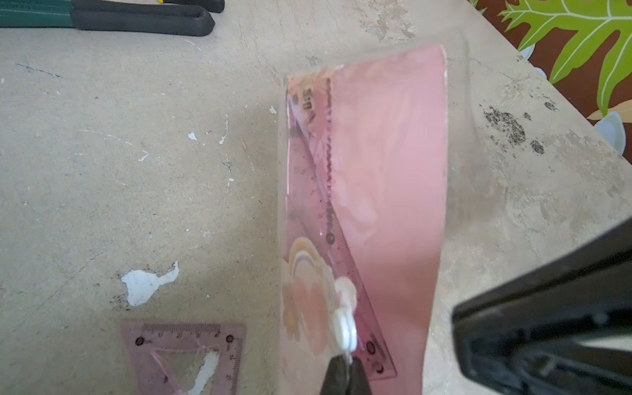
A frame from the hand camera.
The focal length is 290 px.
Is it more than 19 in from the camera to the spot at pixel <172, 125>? No
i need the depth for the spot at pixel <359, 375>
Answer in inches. Roughly 3.2 in
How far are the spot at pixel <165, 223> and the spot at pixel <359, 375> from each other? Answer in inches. Roughly 6.7 in
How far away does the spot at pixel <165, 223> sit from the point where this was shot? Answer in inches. Roughly 8.1 in
